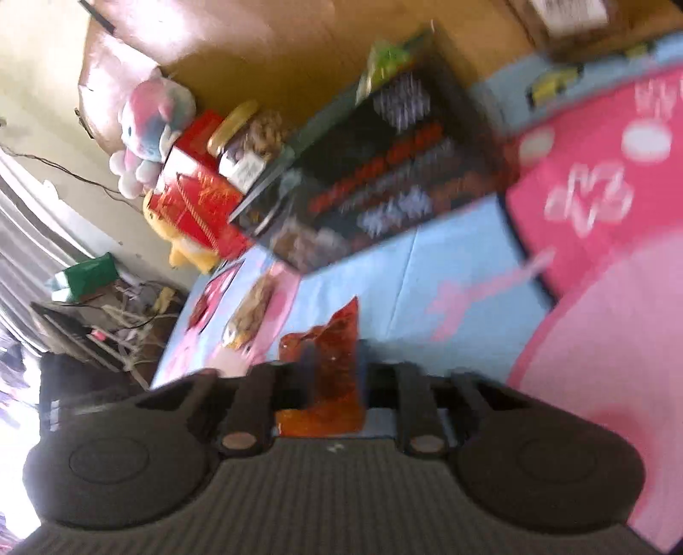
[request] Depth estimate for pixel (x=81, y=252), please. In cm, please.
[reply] 88.0cm.
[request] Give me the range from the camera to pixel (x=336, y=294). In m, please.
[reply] 0.216m.
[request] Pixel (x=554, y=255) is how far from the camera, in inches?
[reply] 4.1in.
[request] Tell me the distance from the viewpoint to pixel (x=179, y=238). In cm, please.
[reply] 60.7cm.
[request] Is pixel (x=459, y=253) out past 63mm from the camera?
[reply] Yes.
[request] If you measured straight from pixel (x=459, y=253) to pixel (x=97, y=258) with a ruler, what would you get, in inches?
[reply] 40.0in.
